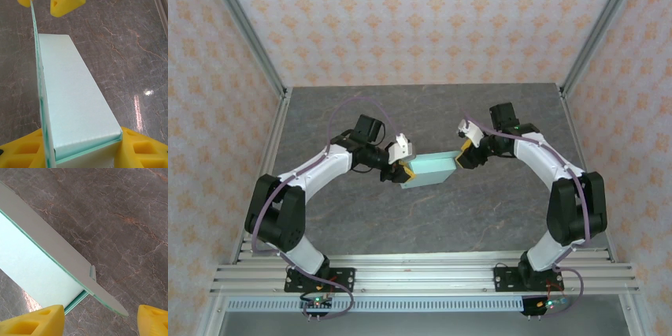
From the current fingertip position, the box located at 13,251 is reached by moving 6.3 centimeters to the left, 2.6 centimeters up and 3.1 centimeters forward.
